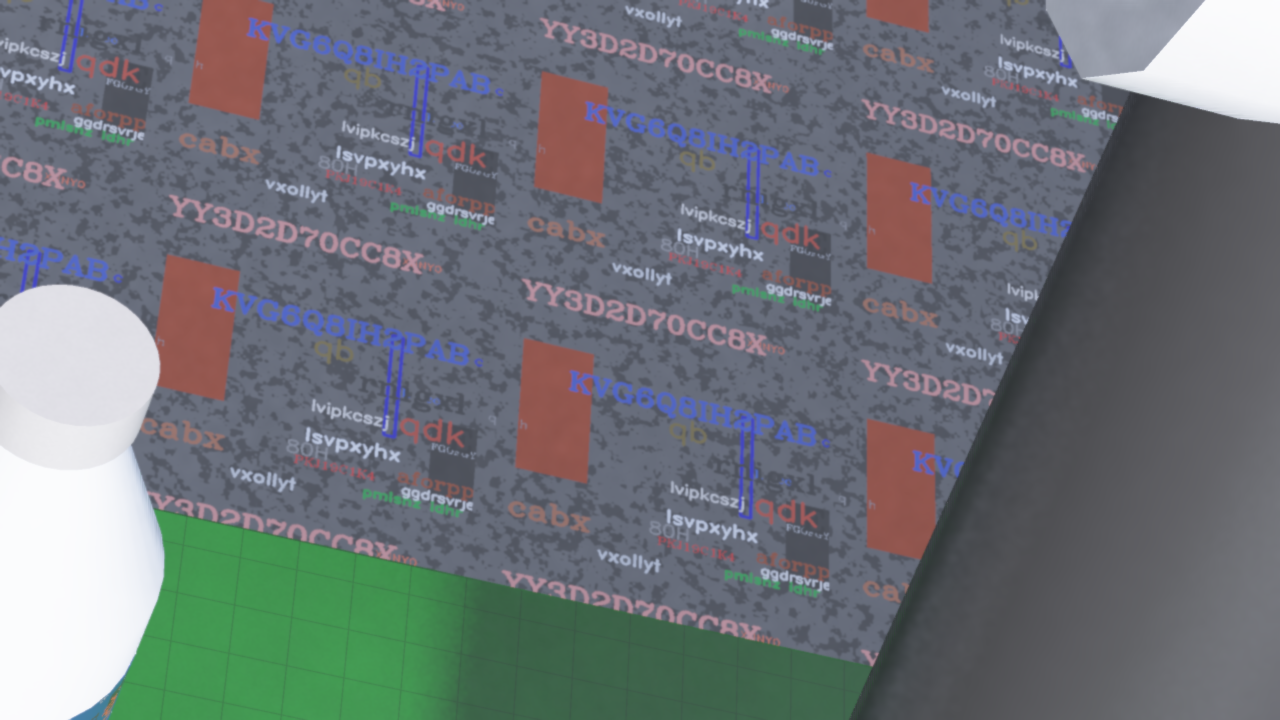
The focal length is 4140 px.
Prompt: What is the true 3D distance from point 761,192 to point 74,646? Give it in cm. A rough figure will do. Return JSON.
Response: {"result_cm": 138}

Prompt: Compute the depth of point 32,414 in camera coordinates. Give it in cm. A rough figure will do. Return JSON.
Response: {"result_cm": 69}

Prompt: Which object has the greater depth, point 873,282 or point 74,646? Return JSON.
Response: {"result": "point 873,282"}

Prompt: From point 32,414, how far is point 625,234? Give it in cm. A rough figure will do. Return JSON.
Response: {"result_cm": 136}

Prompt: What distance is there between point 873,282 and point 661,117? Give it in cm. A rough figure will do. Return JSON.
Response: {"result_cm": 14}

Prompt: Depth reading at point 761,192? Give it in cm. A rough figure will do. Return JSON.
Response: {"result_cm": 209}

